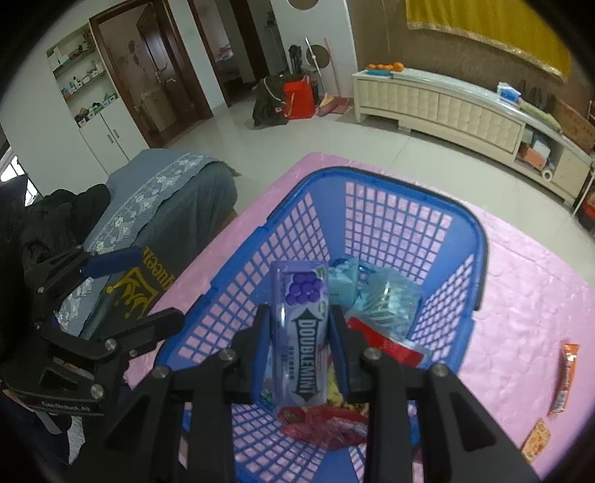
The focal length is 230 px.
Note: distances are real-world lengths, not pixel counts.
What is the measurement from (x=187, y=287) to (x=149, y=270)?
0.30 meters

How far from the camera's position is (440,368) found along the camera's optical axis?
0.06 meters

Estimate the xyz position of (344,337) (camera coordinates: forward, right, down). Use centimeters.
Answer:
(9.1, 2.0, 3.6)

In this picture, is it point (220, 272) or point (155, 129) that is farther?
point (155, 129)

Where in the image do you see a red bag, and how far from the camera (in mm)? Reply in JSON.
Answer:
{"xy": [297, 97], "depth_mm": 1370}

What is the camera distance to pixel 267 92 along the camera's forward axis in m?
1.30

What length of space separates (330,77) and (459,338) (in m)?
1.93

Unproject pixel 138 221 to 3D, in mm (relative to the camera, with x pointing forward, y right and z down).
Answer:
(467, -404, -76)

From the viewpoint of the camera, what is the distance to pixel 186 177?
0.54 meters

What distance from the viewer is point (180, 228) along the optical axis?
520 millimetres

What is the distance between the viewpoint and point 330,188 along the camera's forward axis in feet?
0.72

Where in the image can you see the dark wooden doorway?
[156, 70]

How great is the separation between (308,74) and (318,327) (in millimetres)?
1817

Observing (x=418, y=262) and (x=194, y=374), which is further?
(x=418, y=262)

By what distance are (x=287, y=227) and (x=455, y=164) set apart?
122.7 cm

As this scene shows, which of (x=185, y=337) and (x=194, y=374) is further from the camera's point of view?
(x=185, y=337)

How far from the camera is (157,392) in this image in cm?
5.3

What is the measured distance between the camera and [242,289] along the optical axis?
0.19 m

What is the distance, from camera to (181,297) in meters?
0.28
